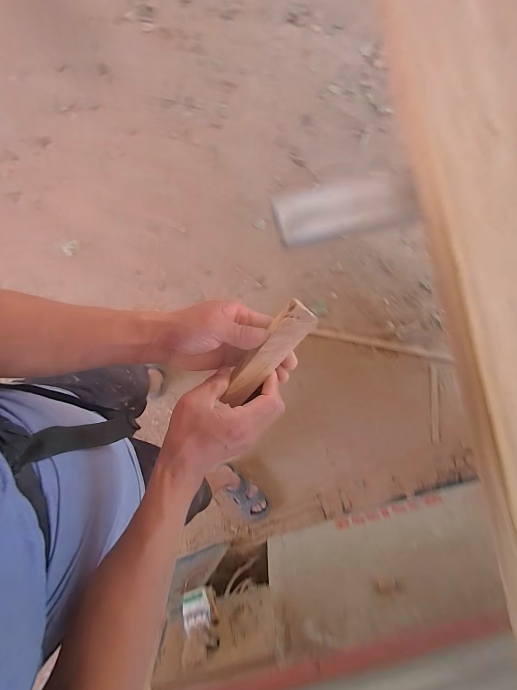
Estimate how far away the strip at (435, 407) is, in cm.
124.3
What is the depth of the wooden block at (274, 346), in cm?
31.0
